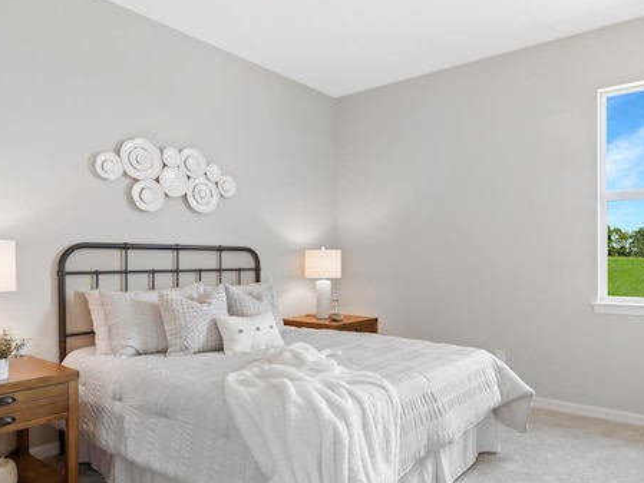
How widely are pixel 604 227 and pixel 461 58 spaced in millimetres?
1782

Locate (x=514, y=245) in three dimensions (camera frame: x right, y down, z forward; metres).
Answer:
(1.53, 0.03, 3.78)

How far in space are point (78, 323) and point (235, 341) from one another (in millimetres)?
1035

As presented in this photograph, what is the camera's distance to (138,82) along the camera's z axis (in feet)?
11.6

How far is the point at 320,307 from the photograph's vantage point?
442 cm

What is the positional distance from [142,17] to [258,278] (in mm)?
2057

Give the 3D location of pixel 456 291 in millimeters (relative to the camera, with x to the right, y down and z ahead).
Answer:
(1163, 433, 4119)

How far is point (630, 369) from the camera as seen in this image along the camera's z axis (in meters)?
3.20

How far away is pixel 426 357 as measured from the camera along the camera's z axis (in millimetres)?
2589

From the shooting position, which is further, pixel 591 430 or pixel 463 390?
pixel 591 430

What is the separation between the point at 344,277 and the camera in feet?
16.2

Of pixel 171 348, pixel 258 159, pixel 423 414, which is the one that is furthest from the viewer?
pixel 258 159

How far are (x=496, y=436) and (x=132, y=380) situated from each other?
6.58 feet

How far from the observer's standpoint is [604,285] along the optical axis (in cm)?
341

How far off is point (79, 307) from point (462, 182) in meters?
2.97

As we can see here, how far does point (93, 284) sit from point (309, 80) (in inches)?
102

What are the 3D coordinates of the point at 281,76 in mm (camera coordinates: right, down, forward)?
(-340, -1465, 4540)

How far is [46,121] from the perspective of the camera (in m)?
3.12

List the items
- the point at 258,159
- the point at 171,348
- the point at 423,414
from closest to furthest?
1. the point at 423,414
2. the point at 171,348
3. the point at 258,159

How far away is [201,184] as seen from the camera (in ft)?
12.5

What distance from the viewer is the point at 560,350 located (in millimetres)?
3524

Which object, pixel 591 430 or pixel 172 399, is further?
pixel 591 430

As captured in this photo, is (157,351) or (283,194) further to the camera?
(283,194)
